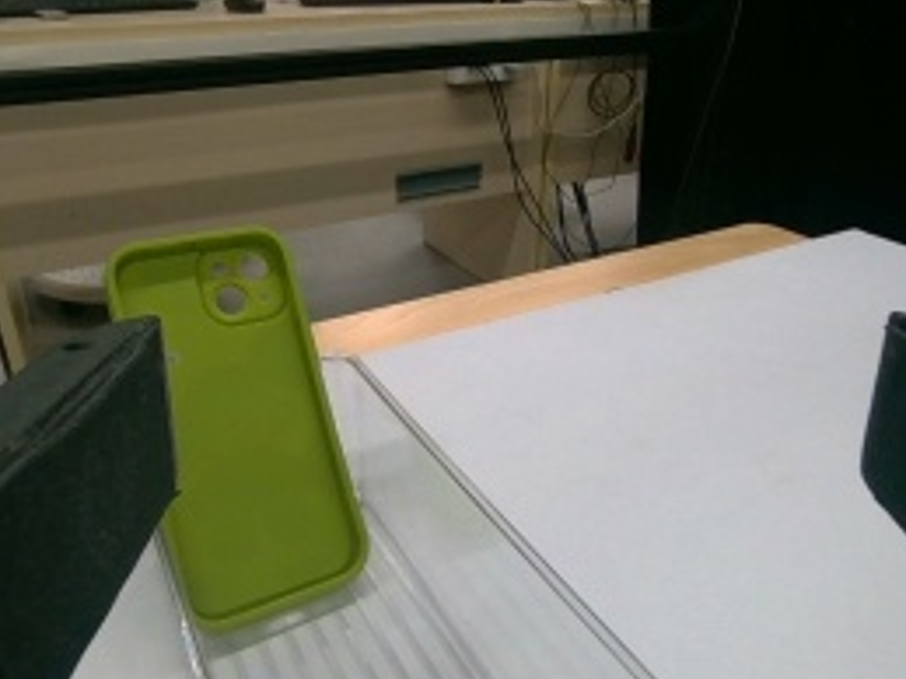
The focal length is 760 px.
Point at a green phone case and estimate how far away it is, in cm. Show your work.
Position in the image: (267, 533)
Opposite edges: (184, 241), (284, 605)
Size in the image = √((284 - 184)² + (605 - 241)²) = 377 px
Actual size ≈ 15.2 cm
Distance from the camera = focal length · actual size / size in the image = 760 · 15.2 / 377 = 30.6 cm
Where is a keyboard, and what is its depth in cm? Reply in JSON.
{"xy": [82, 5], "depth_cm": 143.1}
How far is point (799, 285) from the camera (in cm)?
57.9
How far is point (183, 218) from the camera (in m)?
1.47
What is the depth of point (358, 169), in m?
1.59
